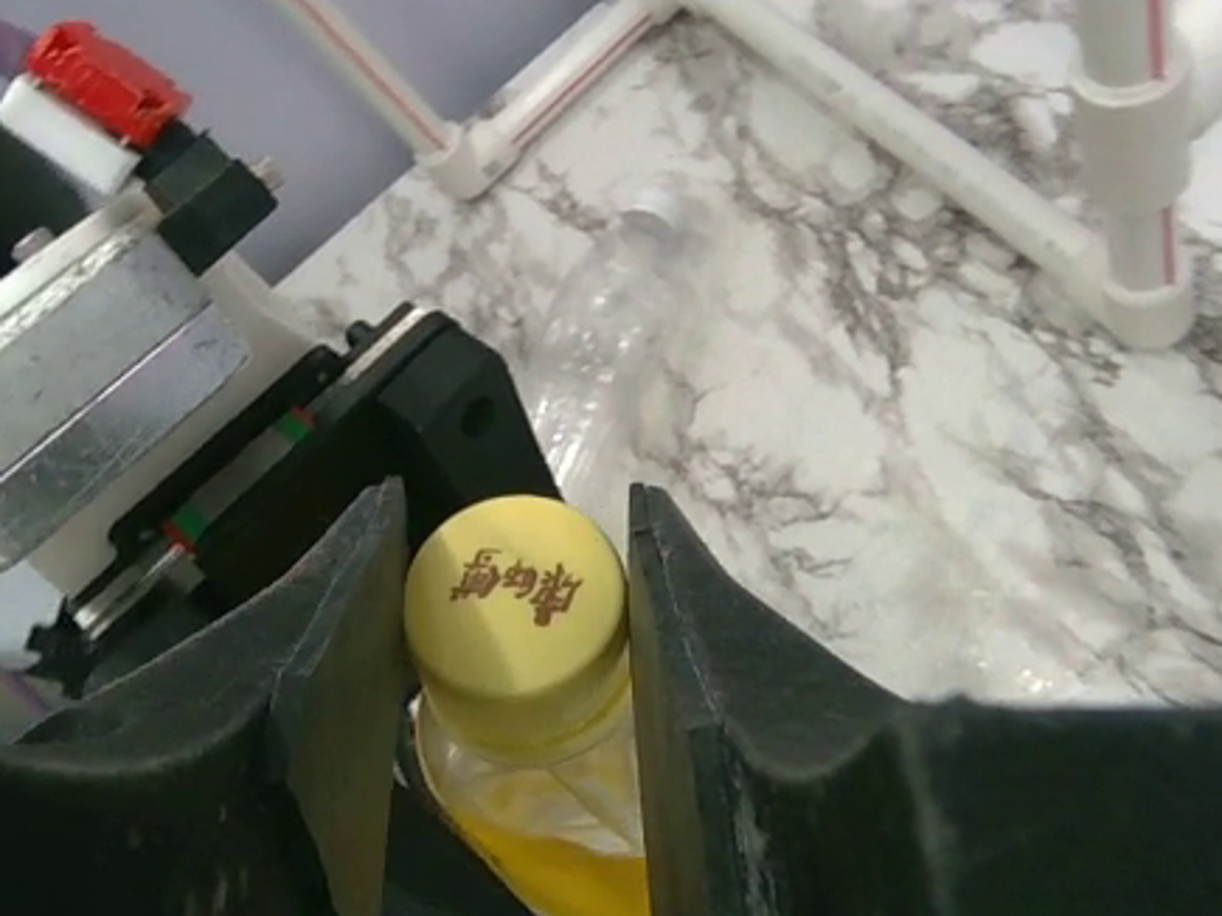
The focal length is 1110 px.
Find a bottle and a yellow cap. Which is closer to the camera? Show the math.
Bottle: at (627, 299), depth ≈ 56.5 cm
Yellow cap: at (515, 585), depth ≈ 13.7 cm
Depths: 13.7 < 56.5
Closer: yellow cap
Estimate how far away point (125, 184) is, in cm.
14.8
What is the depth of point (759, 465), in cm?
52.8
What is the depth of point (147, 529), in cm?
17.9
